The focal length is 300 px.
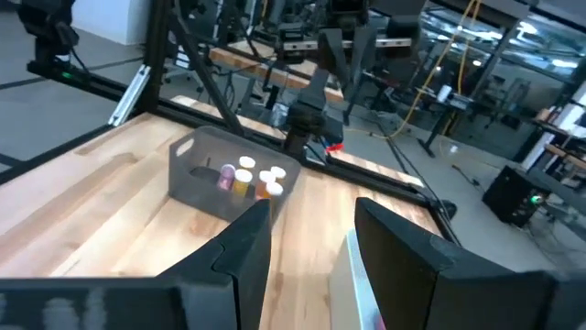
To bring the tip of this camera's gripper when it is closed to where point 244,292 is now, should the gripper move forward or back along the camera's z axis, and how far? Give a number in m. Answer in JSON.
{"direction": "back", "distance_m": 0.044}

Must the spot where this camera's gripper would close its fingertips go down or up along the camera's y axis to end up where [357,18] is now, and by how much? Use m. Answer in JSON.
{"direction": "up", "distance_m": 0.199}

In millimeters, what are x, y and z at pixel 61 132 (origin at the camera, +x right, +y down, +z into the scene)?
(-1548, -208, 1996)

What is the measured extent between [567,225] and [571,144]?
2.923 feet

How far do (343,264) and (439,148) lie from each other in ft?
15.73

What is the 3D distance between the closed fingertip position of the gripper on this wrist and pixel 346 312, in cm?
25.5

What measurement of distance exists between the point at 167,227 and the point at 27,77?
305.5cm

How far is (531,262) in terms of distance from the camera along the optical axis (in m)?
2.44

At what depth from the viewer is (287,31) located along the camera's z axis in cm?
39.5

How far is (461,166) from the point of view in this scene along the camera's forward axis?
13.388 ft

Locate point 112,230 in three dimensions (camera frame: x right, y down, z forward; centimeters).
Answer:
(-22.5, 8.4, 37.2)

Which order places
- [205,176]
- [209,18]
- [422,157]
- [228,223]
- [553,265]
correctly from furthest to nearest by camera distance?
[422,157], [553,265], [209,18], [205,176], [228,223]

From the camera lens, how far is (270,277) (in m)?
0.39

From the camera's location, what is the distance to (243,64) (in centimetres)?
163.2

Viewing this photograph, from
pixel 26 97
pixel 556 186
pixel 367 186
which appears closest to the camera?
pixel 367 186

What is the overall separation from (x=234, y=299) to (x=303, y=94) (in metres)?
0.63

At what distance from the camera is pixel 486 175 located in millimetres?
4054

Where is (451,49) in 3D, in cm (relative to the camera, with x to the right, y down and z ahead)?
(227.4, -161.6, 419.9)

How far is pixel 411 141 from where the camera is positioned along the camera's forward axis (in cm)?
456.9

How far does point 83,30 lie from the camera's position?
381.1 cm

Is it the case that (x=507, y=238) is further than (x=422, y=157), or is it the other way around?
(x=422, y=157)

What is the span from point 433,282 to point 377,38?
1.245ft

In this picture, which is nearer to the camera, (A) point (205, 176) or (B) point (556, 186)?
(A) point (205, 176)

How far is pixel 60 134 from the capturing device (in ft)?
6.47

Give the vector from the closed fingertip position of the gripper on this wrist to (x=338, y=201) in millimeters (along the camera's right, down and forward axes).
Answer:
(87, 60, 512)

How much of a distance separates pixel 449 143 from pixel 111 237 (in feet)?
17.24

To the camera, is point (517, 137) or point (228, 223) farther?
point (517, 137)
